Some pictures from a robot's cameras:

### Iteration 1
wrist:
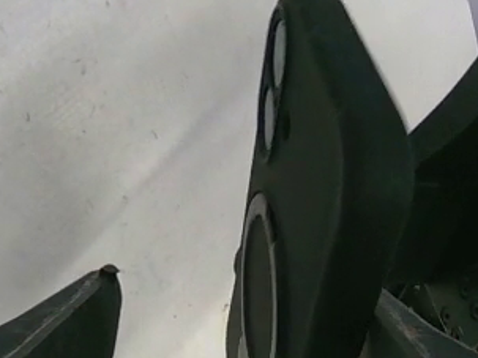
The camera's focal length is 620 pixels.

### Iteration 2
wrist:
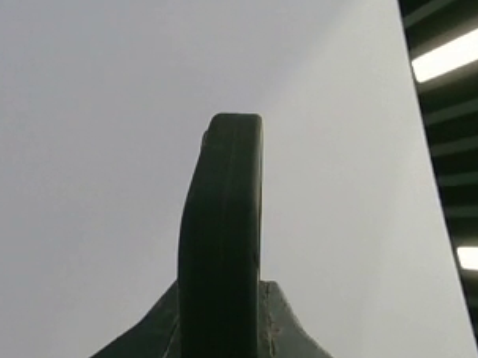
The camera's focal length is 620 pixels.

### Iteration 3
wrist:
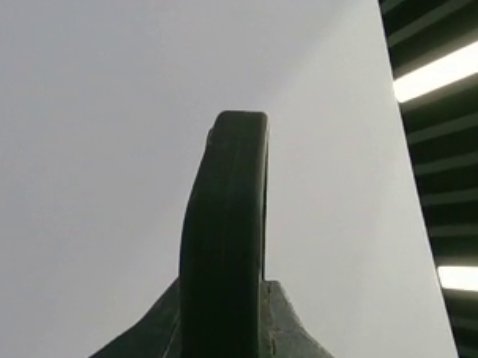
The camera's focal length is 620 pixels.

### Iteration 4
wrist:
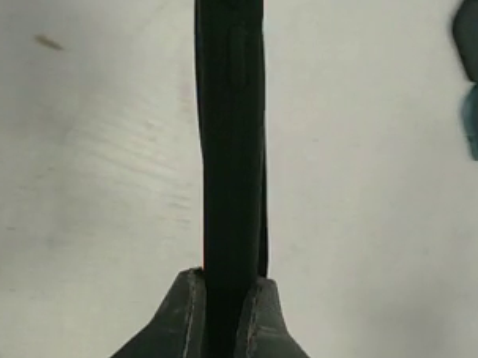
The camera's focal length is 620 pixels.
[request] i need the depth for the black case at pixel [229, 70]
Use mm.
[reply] 124
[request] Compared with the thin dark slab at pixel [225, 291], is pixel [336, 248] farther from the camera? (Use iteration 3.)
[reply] Yes.
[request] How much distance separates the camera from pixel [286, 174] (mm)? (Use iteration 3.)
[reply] 926
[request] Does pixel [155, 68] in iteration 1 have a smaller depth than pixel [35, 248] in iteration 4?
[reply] No.
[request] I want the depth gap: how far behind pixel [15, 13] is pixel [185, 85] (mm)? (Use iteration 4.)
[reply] 66
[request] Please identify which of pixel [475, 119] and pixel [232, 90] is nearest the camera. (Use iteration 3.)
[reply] pixel [232, 90]
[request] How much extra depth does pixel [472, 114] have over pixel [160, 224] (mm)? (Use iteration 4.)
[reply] 220
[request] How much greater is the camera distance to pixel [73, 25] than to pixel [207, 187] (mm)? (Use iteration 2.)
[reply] 727
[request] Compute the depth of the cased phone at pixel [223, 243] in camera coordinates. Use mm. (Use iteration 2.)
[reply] 97
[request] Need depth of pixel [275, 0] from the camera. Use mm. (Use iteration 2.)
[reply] 940
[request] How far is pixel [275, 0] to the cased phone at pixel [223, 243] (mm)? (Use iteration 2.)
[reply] 888
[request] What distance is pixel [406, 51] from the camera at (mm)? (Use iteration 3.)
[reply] 2897
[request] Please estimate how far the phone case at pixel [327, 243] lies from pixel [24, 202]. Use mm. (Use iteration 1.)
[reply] 199
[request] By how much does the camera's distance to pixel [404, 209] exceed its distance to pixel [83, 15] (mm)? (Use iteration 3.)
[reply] 167
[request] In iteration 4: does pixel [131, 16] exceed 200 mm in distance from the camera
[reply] Yes.
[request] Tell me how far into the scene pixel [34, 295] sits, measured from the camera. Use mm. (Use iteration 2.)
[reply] 779
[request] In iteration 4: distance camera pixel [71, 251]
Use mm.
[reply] 279
